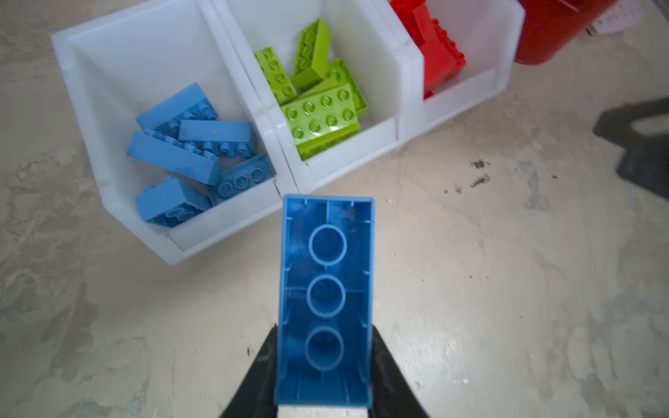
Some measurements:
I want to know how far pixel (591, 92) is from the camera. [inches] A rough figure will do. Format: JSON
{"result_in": 11}
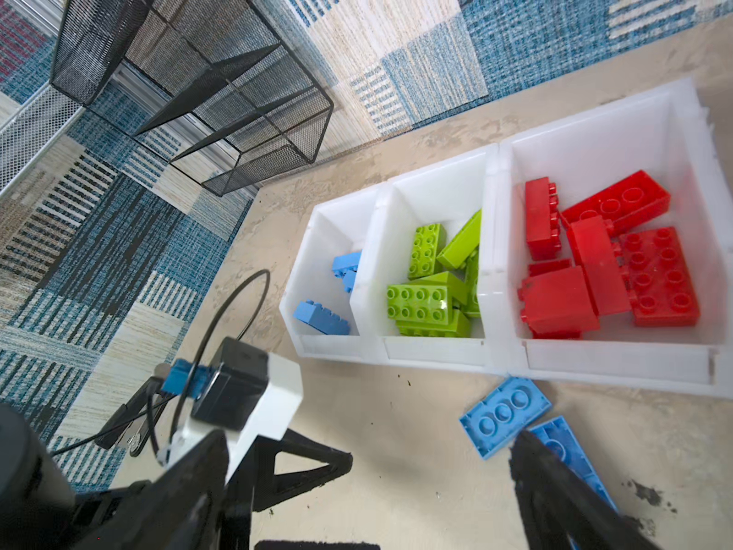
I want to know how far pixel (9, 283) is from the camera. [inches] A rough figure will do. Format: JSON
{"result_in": 21}
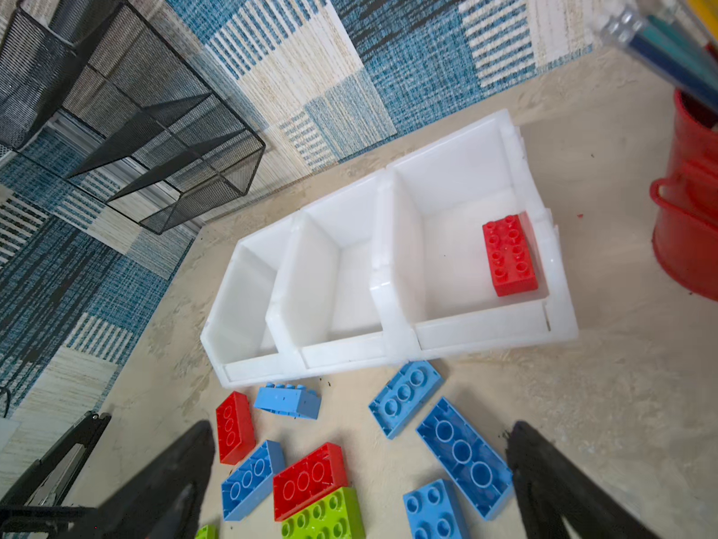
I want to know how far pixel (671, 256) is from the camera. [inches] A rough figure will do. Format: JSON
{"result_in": 8}
